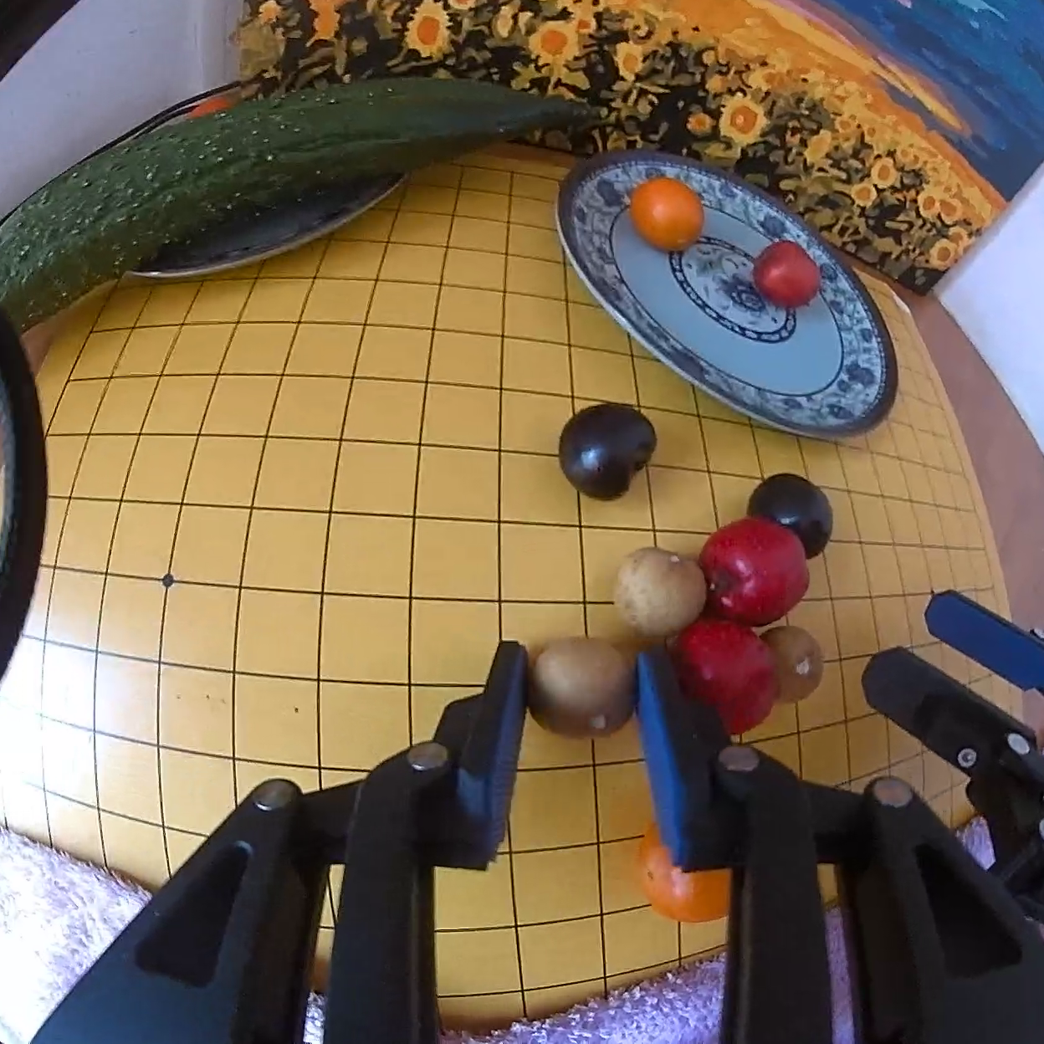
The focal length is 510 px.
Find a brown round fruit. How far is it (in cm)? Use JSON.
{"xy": [576, 687], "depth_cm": 10.7}
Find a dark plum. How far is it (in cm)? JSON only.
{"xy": [791, 512], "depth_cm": 14.8}
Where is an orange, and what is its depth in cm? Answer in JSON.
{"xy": [681, 888], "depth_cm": 9.6}
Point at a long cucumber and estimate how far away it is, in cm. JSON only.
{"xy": [221, 175], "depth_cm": 10.4}
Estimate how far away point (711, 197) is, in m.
0.229
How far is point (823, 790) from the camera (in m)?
0.072
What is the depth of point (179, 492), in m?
0.115
